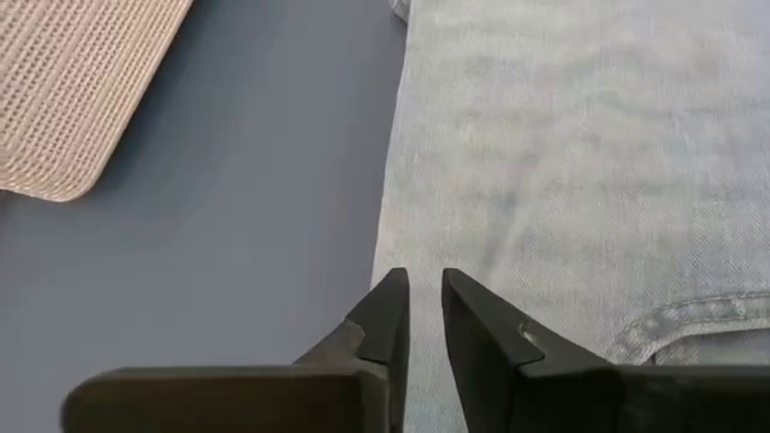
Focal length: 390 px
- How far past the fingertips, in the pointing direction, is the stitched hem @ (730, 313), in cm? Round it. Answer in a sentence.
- To be level with the stitched hem @ (730, 313), the gripper must still advance 4 centimeters.
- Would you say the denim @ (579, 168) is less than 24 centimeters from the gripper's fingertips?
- Yes
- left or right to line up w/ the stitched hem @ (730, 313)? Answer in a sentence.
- With the gripper as reference, the stitched hem @ (730, 313) sits to the right.
